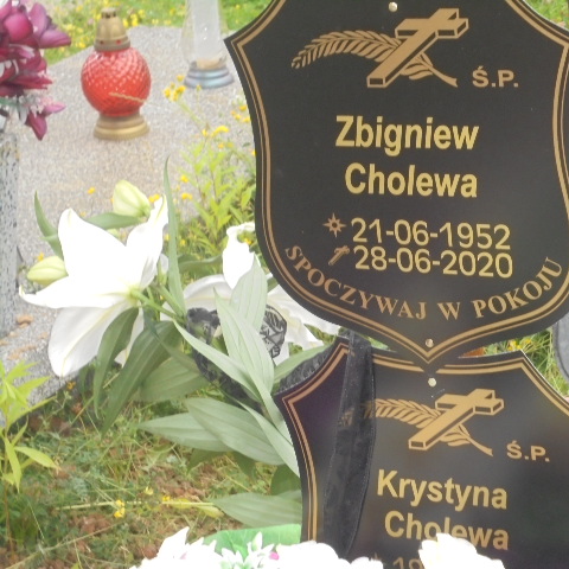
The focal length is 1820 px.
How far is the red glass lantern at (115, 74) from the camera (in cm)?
325.0
